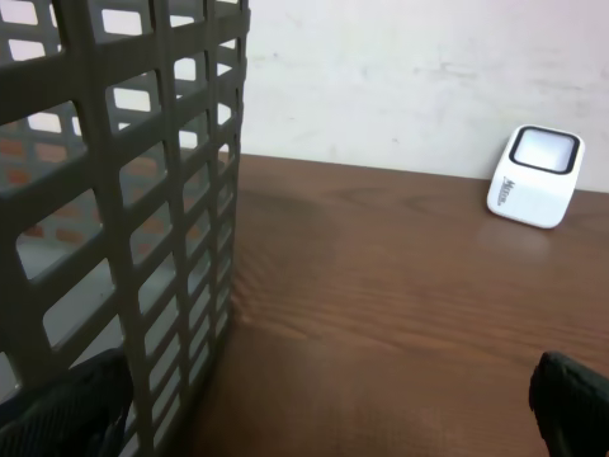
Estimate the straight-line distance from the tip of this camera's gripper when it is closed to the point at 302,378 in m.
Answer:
0.205

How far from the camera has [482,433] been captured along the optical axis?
0.843 feet

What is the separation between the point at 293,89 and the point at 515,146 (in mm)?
295

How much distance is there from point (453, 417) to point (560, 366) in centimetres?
21.3

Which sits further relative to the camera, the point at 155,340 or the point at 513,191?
the point at 513,191

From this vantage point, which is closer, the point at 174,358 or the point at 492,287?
the point at 174,358

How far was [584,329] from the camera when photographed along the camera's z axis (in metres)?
0.337

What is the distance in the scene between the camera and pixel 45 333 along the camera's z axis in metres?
0.104

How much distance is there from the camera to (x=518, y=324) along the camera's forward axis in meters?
0.340

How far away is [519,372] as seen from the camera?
0.298 meters

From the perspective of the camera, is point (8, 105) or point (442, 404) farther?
point (442, 404)

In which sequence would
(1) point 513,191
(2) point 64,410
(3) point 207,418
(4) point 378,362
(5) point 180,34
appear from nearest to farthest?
(2) point 64,410 → (5) point 180,34 → (3) point 207,418 → (4) point 378,362 → (1) point 513,191

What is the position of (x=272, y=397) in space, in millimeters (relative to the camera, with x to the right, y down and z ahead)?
(-21, 113, 274)

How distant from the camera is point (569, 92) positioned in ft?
1.654

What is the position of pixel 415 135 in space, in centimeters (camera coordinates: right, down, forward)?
(15.4, -12.9, 56.2)

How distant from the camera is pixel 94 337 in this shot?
12.6 cm

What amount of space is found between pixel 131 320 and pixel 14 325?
0.051 meters

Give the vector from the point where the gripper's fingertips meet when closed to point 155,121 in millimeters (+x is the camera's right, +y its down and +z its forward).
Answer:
(-52, -68, 39)

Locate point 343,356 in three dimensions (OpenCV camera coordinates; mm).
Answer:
(29, 95, 305)

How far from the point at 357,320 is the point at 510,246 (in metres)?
0.217

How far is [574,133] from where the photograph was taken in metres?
0.530

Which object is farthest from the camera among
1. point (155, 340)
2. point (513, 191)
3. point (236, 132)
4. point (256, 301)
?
point (513, 191)

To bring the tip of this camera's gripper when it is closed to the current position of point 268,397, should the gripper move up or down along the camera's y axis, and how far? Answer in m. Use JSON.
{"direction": "down", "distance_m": 0.078}

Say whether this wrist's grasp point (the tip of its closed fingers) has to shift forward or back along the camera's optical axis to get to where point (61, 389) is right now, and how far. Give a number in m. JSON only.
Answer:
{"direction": "back", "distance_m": 0.022}

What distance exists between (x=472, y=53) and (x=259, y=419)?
478mm

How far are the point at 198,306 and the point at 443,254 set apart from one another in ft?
0.913

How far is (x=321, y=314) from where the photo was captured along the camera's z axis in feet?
1.117
